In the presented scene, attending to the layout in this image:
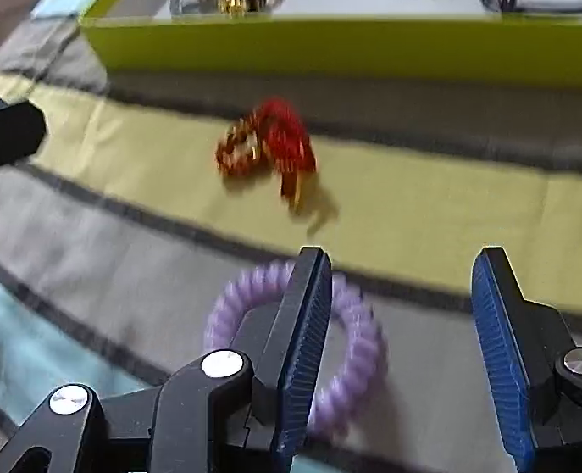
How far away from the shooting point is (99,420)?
0.08 meters

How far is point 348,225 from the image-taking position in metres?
0.17

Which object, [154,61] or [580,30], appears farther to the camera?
[154,61]

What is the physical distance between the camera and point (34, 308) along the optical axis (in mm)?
195

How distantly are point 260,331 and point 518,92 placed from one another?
12.7 cm

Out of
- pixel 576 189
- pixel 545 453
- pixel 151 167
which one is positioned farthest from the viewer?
pixel 151 167

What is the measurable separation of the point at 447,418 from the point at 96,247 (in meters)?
0.14

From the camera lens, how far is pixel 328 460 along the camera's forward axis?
132mm

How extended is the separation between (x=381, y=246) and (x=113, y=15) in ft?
0.64

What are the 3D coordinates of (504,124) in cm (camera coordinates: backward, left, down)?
(-16.1, -7.1, -3.7)

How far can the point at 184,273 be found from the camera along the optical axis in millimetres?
179

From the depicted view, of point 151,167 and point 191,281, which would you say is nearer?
point 191,281

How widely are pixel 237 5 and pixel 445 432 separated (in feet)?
0.64

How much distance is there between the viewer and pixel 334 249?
16.3 centimetres

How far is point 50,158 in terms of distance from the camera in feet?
0.78

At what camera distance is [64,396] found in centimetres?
8.1

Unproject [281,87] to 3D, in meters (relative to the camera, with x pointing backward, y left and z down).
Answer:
(-0.204, 0.005, -0.059)

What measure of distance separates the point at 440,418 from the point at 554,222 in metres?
0.07

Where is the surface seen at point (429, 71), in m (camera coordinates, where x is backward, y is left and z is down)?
(-0.175, -0.049, -0.058)

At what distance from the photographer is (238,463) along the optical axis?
0.250ft

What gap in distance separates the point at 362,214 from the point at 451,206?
29 mm

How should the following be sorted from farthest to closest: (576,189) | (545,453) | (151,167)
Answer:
(151,167) > (576,189) > (545,453)

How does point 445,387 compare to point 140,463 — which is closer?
point 140,463
